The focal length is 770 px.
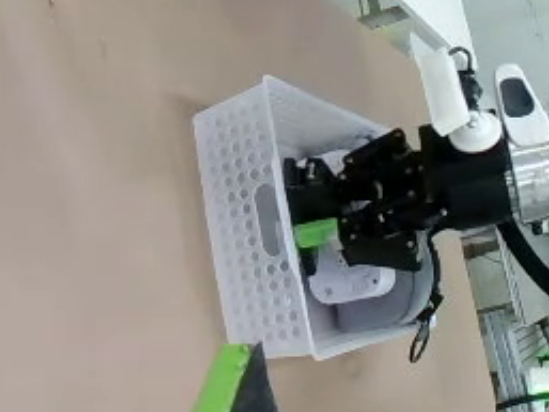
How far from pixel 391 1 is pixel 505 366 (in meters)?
1.08

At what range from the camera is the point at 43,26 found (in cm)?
47.3

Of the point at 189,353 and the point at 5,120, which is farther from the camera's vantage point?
the point at 189,353

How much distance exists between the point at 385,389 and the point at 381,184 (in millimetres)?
296

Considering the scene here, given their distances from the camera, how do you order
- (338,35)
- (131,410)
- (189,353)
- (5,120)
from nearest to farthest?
(5,120) < (131,410) < (189,353) < (338,35)

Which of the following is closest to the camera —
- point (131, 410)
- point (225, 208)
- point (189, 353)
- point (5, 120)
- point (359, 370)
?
point (5, 120)

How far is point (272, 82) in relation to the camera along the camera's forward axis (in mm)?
581

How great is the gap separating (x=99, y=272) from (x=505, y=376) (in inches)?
66.96

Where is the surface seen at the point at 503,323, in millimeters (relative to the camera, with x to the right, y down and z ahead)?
(607, 327, 2015)

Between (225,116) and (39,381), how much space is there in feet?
0.85

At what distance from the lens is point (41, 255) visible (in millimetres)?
438

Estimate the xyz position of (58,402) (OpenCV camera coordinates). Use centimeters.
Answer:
(-12.4, 11.1, 42.0)

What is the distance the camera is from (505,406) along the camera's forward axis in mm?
1806

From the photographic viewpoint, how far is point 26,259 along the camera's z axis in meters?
0.42

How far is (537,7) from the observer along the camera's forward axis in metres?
3.50

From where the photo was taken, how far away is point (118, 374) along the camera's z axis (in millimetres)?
470

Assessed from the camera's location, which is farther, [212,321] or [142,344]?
[212,321]

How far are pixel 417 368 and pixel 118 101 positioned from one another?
542 millimetres

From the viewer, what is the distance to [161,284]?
1.736ft

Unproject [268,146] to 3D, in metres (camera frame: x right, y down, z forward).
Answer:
(-0.005, -0.043, 0.561)

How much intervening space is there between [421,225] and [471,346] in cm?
60.9

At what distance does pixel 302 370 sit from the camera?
67.3cm

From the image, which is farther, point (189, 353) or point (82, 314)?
point (189, 353)
